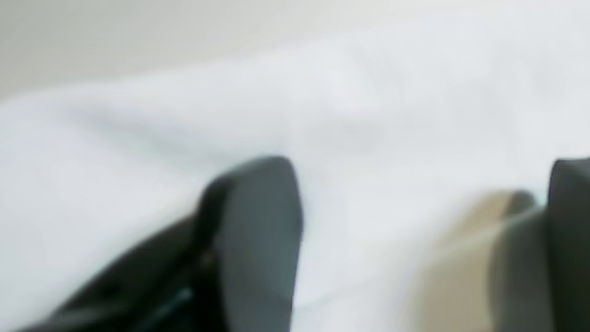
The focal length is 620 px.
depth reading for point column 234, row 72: 12 centimeters
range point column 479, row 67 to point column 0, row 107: 9 centimeters
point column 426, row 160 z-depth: 12 centimeters
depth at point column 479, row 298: 12 centimeters
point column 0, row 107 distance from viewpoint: 13 centimeters
